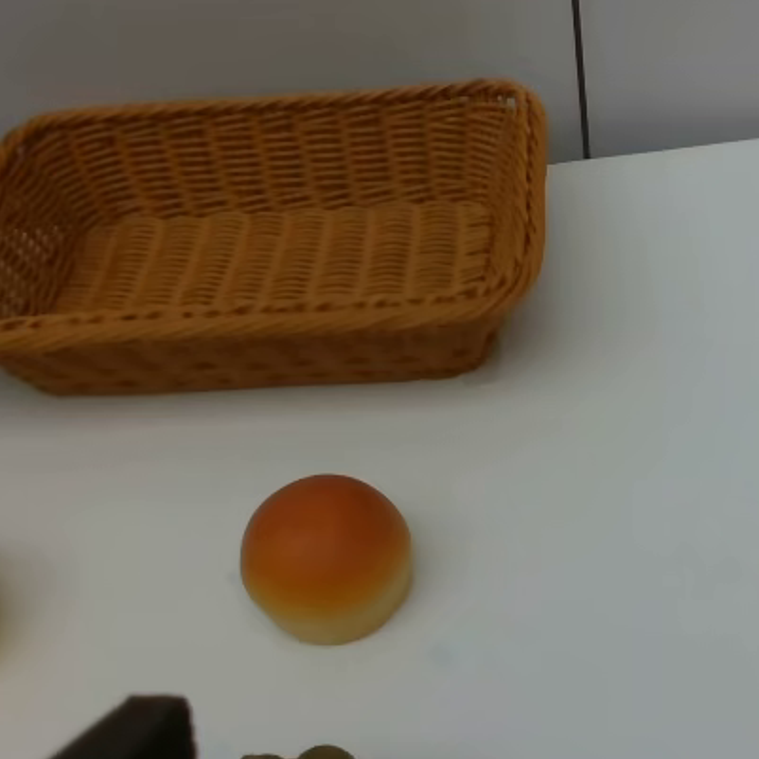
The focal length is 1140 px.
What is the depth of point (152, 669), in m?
0.46
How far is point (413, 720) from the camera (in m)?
0.43
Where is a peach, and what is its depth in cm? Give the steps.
Pixel: (324, 557)
Edge pixels: (268, 498), (388, 618)
Span in the image = sqrt((388 - 268)^2 + (618 - 498)^2) = 170 px
Real span: about 6.7 cm
Distance = focal length * real span / span in the image = 1140 * 6.7 / 170 = 44.9 cm
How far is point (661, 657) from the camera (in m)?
0.44
